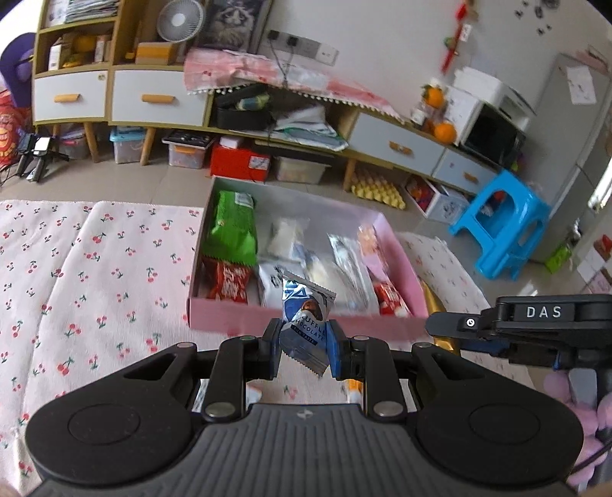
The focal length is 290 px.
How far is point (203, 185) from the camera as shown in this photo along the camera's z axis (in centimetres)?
96.8

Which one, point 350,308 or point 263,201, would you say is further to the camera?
point 263,201

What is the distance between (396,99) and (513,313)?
53.56 inches

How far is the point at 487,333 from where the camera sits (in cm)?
13.7

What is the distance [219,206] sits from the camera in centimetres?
29.5

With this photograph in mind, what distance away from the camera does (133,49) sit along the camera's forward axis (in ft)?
2.217

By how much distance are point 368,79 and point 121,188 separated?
113.1 centimetres

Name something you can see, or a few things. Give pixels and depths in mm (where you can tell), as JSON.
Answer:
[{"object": "green bag", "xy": [231, 230], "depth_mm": 273}, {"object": "red box", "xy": [238, 162], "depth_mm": 1012}, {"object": "blue plastic stool", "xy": [500, 226]}, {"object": "blue truffle chocolate packet", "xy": [306, 321], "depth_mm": 141}, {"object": "white cherry-print cloth", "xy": [96, 275], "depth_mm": 230}]

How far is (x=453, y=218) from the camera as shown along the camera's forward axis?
4.502ft

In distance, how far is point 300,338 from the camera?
0.453 ft

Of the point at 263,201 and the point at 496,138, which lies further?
the point at 496,138

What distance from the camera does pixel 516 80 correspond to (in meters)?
1.073

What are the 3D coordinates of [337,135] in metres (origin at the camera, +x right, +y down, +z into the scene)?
(0.129, -0.477, 1.019)

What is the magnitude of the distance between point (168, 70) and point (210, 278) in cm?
86.1

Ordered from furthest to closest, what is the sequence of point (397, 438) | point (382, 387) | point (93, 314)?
point (93, 314), point (382, 387), point (397, 438)

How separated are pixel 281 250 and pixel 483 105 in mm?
1226

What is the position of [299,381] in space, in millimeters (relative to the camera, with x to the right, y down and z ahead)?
(-3, 106, 233)

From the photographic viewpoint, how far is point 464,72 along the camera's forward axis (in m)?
0.998
